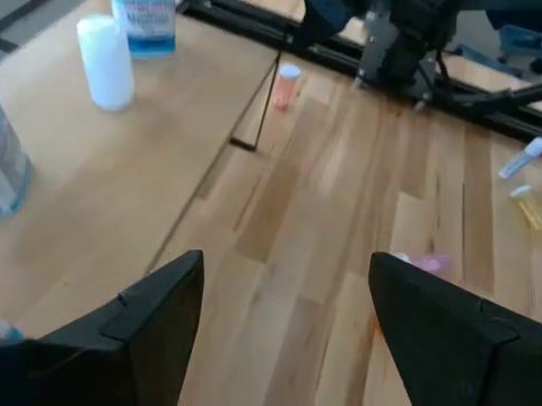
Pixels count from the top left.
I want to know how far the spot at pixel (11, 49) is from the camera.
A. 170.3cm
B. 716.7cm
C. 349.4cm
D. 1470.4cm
A
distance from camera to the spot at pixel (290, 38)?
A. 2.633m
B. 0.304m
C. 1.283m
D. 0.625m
D
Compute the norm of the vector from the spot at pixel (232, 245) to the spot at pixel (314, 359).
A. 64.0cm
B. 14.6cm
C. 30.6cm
B
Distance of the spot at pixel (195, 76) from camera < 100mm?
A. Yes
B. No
B
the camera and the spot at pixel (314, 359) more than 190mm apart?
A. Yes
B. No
A
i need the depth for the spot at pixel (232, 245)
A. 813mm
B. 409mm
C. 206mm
B
